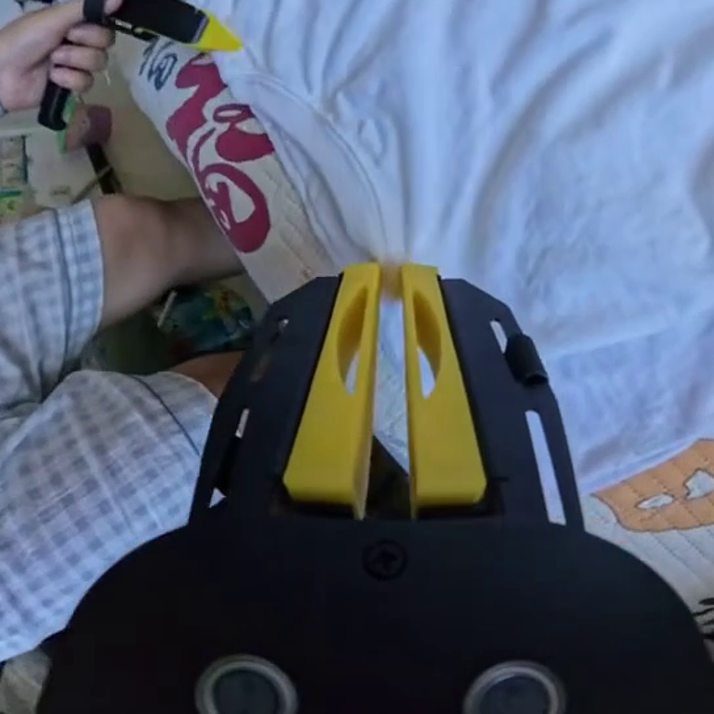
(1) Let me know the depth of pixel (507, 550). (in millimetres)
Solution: 51 mm
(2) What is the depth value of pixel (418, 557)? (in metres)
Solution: 0.052 m
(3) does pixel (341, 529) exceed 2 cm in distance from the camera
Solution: yes
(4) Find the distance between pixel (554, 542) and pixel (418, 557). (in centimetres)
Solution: 2.1 cm
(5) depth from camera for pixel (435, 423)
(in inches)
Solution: 2.9 in
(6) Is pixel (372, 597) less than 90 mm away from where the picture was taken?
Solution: yes
